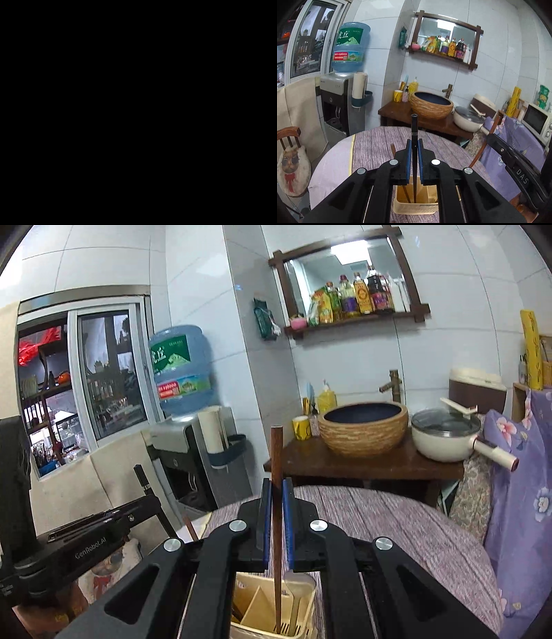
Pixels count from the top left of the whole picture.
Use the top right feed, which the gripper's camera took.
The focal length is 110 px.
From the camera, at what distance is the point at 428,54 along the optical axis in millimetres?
940

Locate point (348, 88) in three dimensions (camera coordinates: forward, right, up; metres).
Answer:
(0.570, -0.428, 0.170)

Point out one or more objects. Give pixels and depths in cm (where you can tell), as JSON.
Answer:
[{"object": "cream utensil holder", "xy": [415, 207]}, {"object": "cream pot", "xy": [468, 118], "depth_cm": 69.8}, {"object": "water dispenser", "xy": [341, 103]}, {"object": "brown chopstick", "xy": [392, 148]}, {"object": "round table", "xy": [373, 147], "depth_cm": 43.1}, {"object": "black chopstick", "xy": [415, 130]}]

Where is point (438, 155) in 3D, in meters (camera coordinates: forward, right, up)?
(0.478, 0.115, -0.197)

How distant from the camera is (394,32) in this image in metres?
0.594

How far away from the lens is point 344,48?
465 millimetres

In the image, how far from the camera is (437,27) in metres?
0.817

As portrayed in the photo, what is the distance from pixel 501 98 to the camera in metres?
0.968

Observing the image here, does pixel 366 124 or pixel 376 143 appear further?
pixel 366 124

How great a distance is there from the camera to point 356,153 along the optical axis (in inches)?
14.51

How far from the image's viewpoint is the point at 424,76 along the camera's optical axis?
3.492 ft

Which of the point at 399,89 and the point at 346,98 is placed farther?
the point at 399,89

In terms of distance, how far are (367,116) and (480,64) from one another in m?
1.287

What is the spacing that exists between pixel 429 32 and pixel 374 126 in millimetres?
1126

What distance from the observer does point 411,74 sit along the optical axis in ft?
3.533

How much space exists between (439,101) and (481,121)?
17.35 inches

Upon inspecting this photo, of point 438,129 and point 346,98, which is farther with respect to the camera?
point 438,129

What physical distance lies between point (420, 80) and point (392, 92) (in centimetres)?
32.9
